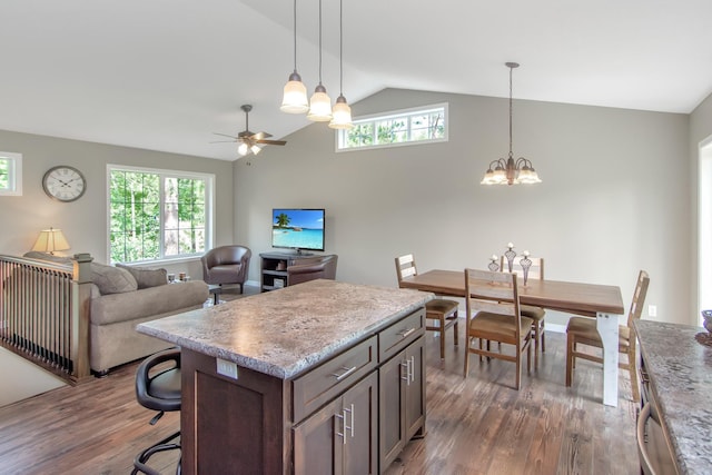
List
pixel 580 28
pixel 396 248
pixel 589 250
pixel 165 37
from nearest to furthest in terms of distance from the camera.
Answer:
pixel 580 28 → pixel 165 37 → pixel 589 250 → pixel 396 248

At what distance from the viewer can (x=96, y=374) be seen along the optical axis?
3.23m

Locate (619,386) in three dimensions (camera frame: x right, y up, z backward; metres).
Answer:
(2.16, -1.22, -3.11)

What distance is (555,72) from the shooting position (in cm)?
336

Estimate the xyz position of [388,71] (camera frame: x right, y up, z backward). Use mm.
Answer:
(398, 2013, -4602)

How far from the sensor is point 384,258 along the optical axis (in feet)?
19.3

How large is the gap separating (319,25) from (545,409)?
12.3ft

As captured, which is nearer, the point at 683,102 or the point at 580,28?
the point at 580,28

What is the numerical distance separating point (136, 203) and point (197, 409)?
569cm

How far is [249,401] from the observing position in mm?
1394

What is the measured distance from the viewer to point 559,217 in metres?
4.55

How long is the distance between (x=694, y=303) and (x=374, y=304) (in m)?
3.63

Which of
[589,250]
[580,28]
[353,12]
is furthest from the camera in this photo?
[589,250]

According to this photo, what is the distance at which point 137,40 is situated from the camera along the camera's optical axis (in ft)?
11.9

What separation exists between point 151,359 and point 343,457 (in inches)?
42.2

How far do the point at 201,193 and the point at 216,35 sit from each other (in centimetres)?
398

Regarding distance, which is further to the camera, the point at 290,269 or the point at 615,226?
the point at 290,269

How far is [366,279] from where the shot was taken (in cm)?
608

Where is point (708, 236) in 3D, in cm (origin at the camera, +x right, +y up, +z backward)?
(327, 1, -352)

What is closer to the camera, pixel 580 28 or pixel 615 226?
pixel 580 28

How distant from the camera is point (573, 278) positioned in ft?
14.8

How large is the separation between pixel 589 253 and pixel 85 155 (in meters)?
6.86

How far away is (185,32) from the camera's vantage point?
3.66 m
